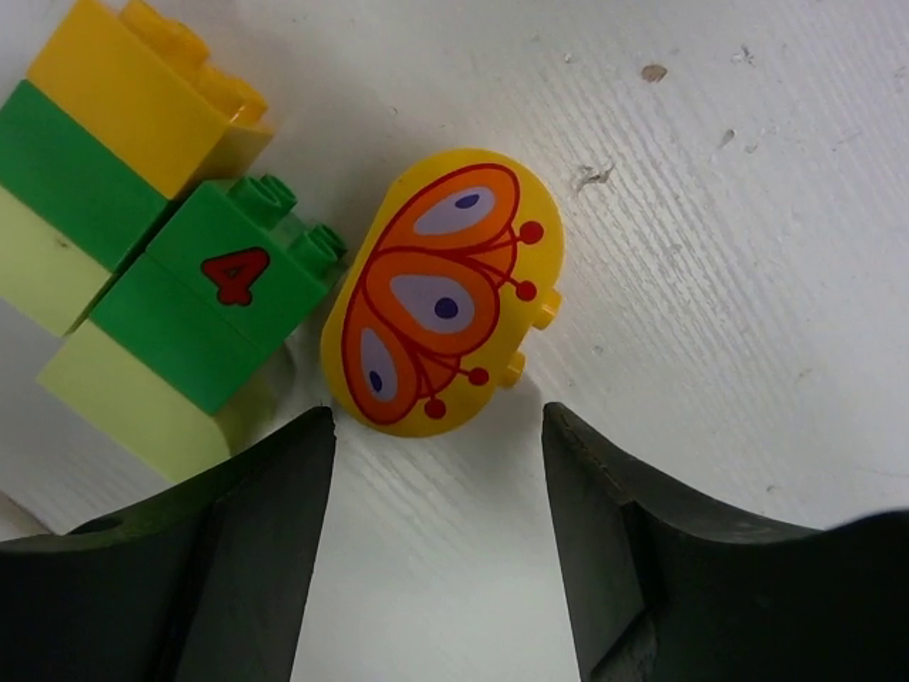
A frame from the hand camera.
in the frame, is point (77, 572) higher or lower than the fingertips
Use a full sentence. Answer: Point (77, 572) is lower in the frame.
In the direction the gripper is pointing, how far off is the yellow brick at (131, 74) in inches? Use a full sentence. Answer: The approach-axis offset between the TCP and the yellow brick at (131, 74) is 0.8 inches.
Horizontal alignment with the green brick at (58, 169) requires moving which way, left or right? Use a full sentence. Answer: To center on the green brick at (58, 169), the arm must translate left.
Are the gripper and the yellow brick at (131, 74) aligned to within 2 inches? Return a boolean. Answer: False
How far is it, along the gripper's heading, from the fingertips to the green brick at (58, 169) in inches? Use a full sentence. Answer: Moving straight along its axis, the tool tip reaches the level of the green brick at (58, 169) after 0.4 inches.
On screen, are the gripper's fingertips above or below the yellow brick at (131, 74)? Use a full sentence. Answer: The gripper's fingertips appear below the yellow brick at (131, 74) in the shot.
